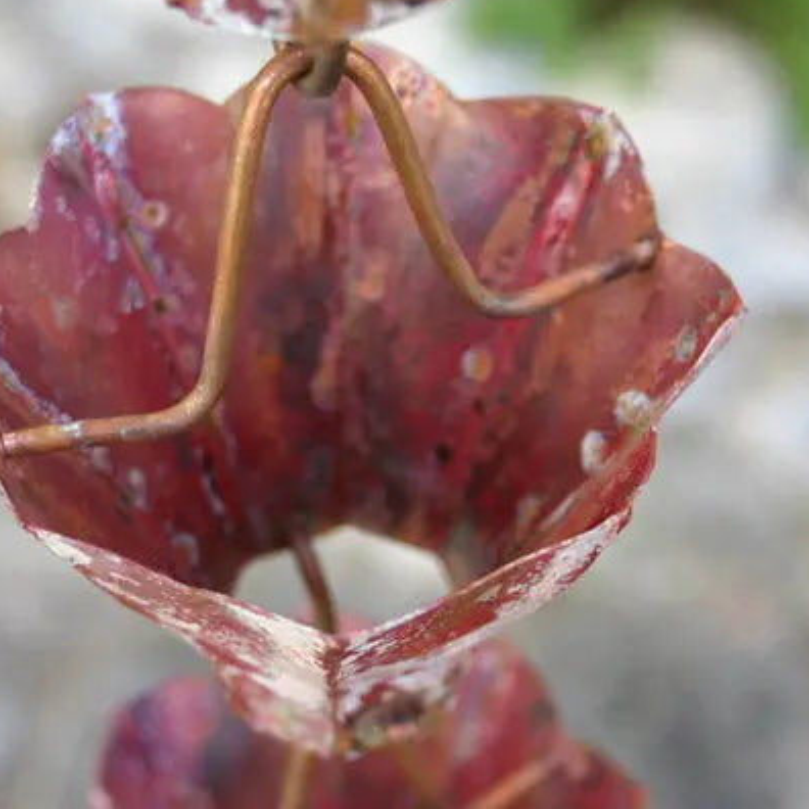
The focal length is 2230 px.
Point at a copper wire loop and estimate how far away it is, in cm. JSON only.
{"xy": [240, 242], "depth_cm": 25.2}
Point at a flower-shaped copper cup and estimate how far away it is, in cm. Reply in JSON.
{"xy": [331, 376], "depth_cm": 31.2}
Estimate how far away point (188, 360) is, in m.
0.30
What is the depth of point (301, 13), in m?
0.23
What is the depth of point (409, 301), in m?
0.30
